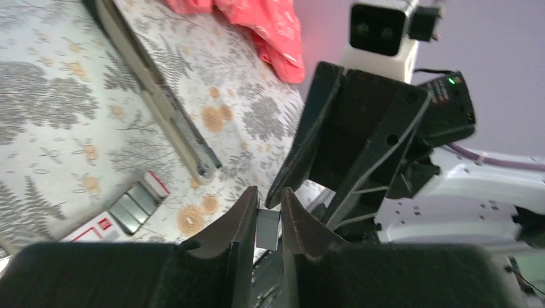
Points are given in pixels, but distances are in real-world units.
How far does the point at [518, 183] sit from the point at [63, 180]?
around 49.9 cm

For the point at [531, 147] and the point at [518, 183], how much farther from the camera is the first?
around 26.9 cm

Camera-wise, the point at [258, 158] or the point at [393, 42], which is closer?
the point at [393, 42]

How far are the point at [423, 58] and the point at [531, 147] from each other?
around 30.3 cm

